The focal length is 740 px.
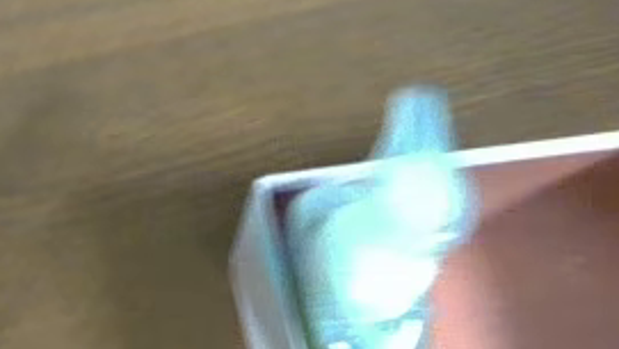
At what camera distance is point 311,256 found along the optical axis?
11.32 inches

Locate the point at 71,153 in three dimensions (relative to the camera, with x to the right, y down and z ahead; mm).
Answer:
(-135, -12, 410)

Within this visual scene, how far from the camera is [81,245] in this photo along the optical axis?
384 mm

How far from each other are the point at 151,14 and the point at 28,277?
0.192 m

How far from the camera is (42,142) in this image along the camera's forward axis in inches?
16.12

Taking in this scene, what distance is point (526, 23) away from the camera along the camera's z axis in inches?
20.58

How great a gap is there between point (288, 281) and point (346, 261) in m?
0.041

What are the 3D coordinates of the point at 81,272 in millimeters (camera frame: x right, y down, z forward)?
(-120, 52, 377)

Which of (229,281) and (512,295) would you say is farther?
(512,295)

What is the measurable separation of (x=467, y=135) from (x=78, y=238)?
237 millimetres

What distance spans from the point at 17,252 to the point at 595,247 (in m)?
0.303

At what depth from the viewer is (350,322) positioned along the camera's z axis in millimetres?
281

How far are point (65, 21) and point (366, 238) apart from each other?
11.11 inches

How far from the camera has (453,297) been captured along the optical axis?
414 mm

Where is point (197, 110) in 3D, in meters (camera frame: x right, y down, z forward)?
(-0.067, -0.038, 0.441)

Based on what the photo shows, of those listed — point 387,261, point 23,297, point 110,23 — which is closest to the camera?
point 387,261

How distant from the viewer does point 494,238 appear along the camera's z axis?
0.432 m

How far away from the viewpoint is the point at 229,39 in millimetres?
471

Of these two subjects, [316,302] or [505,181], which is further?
[505,181]

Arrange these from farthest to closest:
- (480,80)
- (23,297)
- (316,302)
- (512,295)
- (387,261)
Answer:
(480,80), (512,295), (23,297), (316,302), (387,261)

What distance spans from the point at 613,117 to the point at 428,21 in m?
0.125

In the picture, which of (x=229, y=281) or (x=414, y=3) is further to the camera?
(x=414, y=3)

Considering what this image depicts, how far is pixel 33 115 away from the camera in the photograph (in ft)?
1.370
